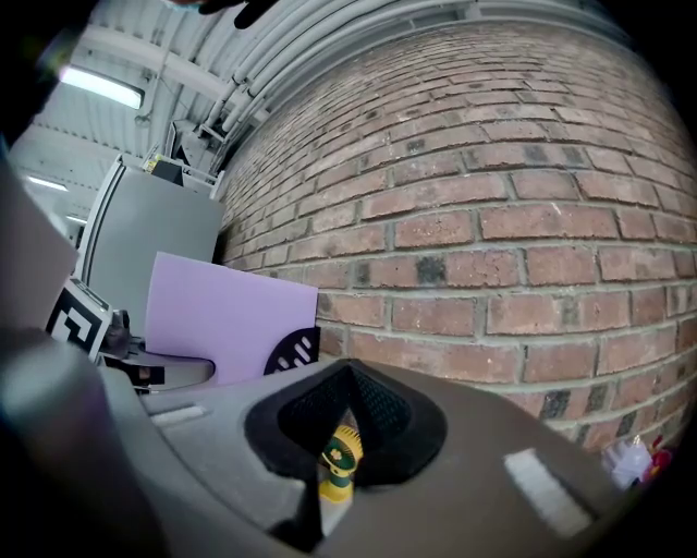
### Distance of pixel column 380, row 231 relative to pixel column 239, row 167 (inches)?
54.7 in

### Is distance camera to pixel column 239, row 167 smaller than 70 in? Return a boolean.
true

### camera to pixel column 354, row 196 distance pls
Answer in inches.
11.8 in

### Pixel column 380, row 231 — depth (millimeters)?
257 mm

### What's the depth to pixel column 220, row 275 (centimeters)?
17.7 cm

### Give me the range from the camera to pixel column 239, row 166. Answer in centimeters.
99.9 cm

